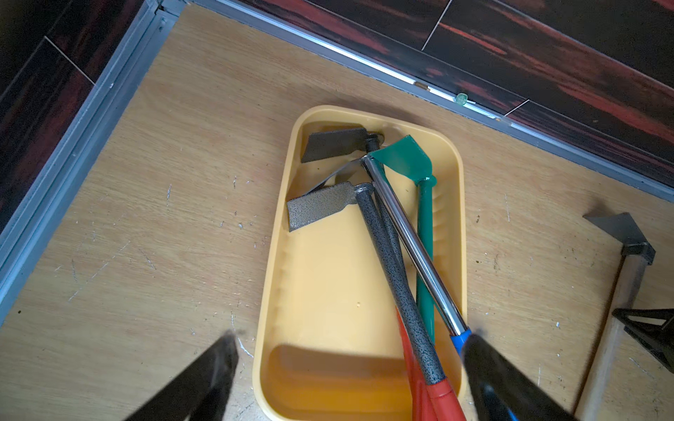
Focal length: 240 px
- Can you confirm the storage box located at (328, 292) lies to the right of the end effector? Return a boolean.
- false
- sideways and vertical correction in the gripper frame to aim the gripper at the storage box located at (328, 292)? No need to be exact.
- left 2 centimetres and down 16 centimetres
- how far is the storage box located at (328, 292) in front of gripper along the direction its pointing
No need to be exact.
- 19 centimetres
